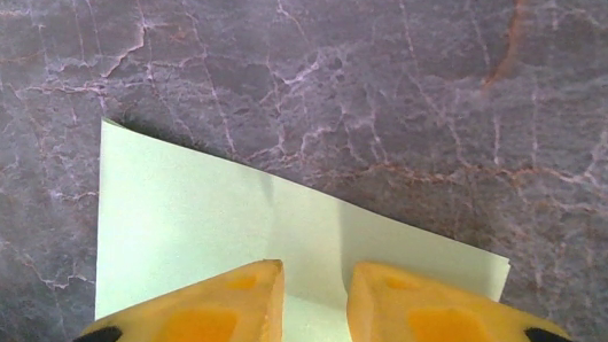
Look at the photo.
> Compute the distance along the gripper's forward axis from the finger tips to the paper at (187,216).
~0.7 in
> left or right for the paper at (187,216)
left
